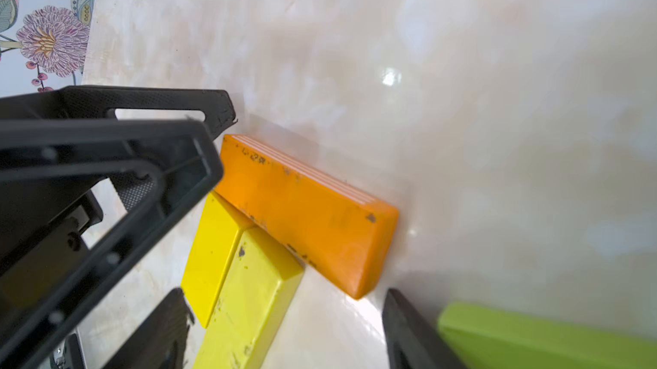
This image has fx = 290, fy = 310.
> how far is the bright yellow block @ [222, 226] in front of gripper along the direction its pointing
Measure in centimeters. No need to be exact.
Approx. 5 cm.
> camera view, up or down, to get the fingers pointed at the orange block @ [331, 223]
Go up to aim at the orange block @ [331, 223].
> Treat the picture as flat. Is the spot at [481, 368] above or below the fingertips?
The spot at [481, 368] appears below the fingertips in the picture.
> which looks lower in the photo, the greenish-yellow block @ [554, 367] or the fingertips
The greenish-yellow block @ [554, 367] is lower in the photo.
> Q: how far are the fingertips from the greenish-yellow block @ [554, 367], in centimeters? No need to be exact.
Looks like 7 cm.
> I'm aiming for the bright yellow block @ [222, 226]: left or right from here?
Going by the photo, left.
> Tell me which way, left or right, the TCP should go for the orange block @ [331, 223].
Pretty sure it's right.
